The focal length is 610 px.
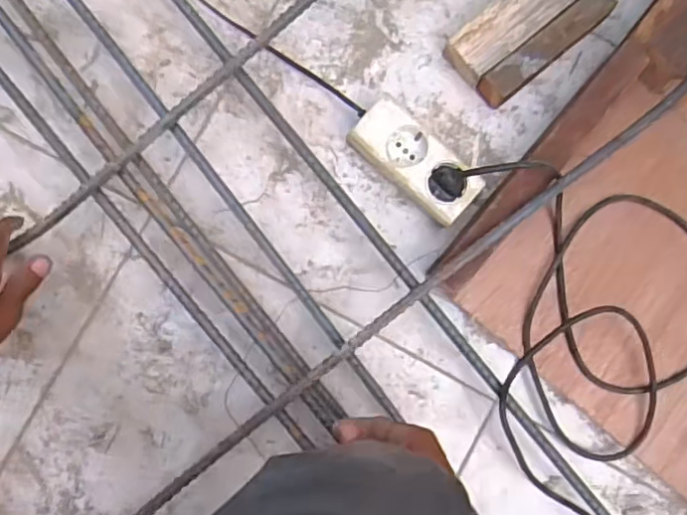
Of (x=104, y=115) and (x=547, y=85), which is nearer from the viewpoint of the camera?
(x=104, y=115)

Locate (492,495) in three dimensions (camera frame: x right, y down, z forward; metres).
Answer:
(0.153, 0.245, 0.617)

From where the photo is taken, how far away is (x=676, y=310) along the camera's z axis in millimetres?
634

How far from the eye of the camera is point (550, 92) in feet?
2.147

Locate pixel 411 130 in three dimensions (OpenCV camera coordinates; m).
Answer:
(0.068, -0.126, 0.611)

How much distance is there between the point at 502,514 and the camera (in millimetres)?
613

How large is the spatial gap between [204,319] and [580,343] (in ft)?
1.247

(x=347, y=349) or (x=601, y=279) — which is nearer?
(x=347, y=349)

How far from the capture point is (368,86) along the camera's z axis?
64.4cm

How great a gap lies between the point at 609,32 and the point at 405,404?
0.464 metres

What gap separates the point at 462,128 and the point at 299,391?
321mm

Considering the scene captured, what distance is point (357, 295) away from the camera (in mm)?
627

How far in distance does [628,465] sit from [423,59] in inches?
18.97

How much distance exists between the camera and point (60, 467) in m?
0.598

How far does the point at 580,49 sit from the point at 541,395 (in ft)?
1.229

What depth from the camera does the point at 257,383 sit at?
56.8 cm

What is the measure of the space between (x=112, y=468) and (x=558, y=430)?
1.476ft

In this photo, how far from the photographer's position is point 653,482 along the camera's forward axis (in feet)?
2.068

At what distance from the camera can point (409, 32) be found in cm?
65.0

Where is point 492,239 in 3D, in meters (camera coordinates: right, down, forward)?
(0.140, -0.017, 0.567)
